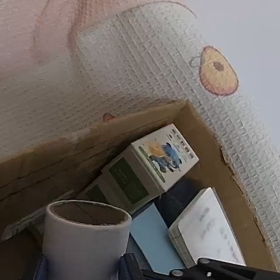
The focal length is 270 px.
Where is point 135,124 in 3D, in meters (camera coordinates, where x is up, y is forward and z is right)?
(0.012, 0.207, -0.003)

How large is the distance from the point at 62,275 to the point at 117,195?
136 millimetres

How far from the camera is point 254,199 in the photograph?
0.272 metres

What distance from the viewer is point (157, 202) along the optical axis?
0.787 ft

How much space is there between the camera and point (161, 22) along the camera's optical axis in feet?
0.926

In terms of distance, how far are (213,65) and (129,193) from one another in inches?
6.65

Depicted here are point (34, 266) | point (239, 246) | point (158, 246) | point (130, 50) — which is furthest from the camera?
point (130, 50)

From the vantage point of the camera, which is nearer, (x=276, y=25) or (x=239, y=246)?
(x=239, y=246)

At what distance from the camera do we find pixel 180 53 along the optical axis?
0.282 meters

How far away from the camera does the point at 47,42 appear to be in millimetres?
348

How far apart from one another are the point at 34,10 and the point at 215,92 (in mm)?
258

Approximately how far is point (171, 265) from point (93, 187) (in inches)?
4.02

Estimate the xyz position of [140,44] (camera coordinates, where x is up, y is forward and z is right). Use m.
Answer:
(0.112, 0.298, 0.005)

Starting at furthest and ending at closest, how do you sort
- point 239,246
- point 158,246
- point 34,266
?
point 239,246 > point 158,246 > point 34,266

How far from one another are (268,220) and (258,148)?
0.082 metres

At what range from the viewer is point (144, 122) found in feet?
0.720

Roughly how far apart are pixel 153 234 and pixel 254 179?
13.5 cm

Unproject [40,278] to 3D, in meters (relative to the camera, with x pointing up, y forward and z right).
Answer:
(-0.050, 0.082, -0.036)

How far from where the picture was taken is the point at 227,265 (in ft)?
0.441

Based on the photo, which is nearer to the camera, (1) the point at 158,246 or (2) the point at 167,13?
(1) the point at 158,246

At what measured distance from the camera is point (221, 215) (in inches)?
10.27

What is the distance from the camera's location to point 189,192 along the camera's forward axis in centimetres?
26.3

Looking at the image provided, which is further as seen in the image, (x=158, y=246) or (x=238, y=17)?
(x=238, y=17)
